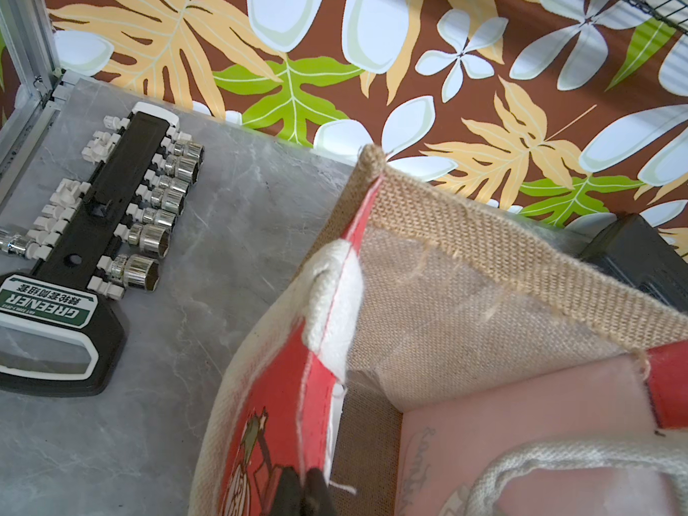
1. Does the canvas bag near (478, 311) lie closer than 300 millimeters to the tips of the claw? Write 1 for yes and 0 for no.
1
